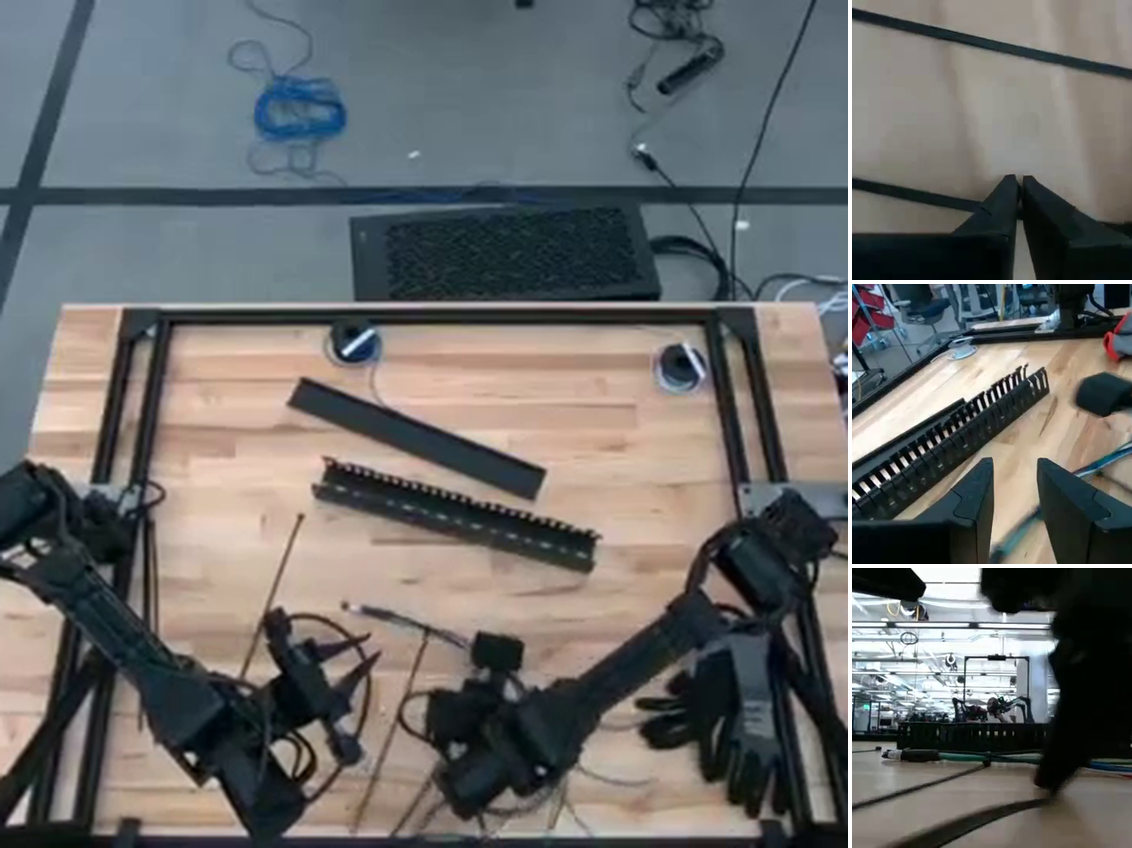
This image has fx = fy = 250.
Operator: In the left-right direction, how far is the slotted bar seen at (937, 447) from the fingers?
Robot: left 0.08 meters
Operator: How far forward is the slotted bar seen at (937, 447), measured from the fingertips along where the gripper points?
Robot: roughly 0.19 meters
